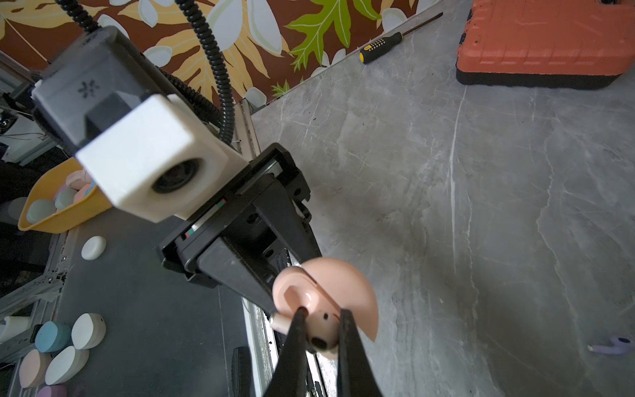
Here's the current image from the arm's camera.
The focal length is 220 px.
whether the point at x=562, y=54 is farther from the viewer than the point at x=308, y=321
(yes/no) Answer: yes
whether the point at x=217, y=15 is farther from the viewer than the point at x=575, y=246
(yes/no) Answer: yes
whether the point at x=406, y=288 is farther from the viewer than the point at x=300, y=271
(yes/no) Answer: yes
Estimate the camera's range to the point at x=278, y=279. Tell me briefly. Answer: The point at x=278, y=279 sits about 112 mm away.
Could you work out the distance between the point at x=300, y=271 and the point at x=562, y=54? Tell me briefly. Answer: 431 mm or so.
